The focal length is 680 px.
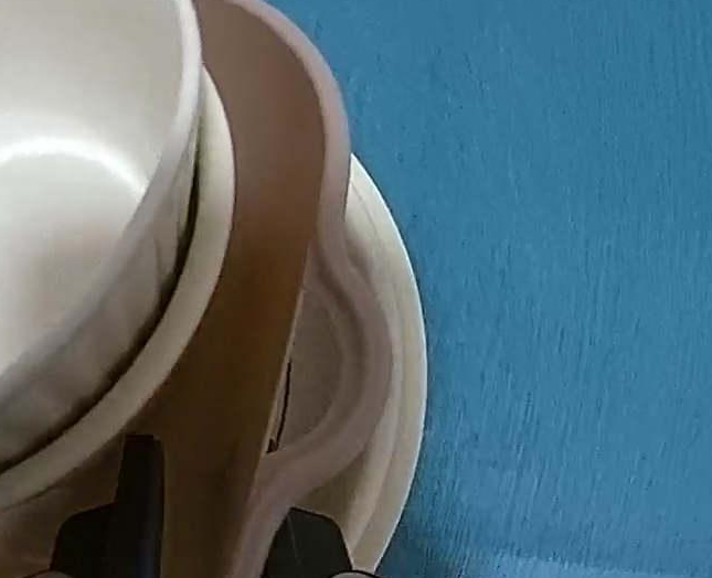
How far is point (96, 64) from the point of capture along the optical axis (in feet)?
0.426

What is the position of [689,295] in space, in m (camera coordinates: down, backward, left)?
(0.002, -0.195, -0.105)

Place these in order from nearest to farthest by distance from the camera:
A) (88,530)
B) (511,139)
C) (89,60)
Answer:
(88,530)
(89,60)
(511,139)

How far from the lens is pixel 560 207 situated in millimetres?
202

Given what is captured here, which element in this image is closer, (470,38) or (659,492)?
(659,492)

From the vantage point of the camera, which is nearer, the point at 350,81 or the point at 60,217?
the point at 60,217

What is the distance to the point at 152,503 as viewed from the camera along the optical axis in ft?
0.302

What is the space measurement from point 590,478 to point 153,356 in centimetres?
12.9

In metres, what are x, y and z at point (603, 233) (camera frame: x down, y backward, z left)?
(-0.016, -0.200, -0.077)

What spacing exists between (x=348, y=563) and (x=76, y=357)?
0.152 ft

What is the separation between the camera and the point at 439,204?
0.199 m

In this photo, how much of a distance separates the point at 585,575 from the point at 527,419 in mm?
46

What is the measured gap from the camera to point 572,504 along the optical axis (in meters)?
0.171

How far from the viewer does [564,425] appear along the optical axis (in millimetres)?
179

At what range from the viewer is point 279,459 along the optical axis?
9.6cm

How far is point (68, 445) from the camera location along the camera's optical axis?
3.54 inches

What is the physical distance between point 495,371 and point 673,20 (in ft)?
0.532

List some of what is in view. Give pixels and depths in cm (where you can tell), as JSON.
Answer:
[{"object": "teal tablecloth", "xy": [576, 86], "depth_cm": 21.9}, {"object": "brown plate", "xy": [267, 152]}]
